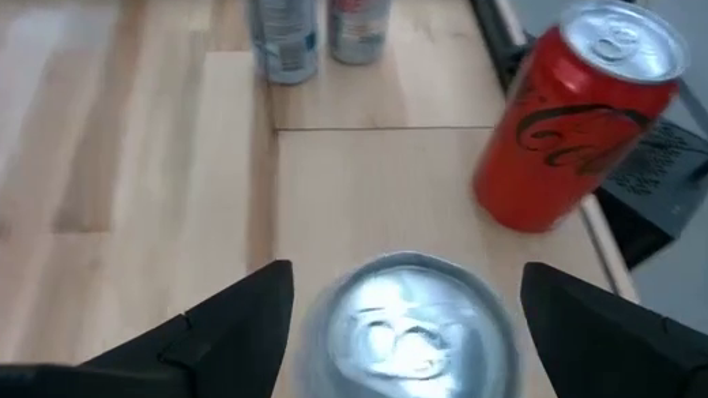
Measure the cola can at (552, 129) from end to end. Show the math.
Physical size: about 12.8 cm
Edges: (481, 205), (658, 16)
Size in pixels = sqrt((658 - 481)^2 + (205 - 16)^2) = 259 px
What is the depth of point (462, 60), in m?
0.423
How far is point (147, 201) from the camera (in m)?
0.315
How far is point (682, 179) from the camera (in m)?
0.739
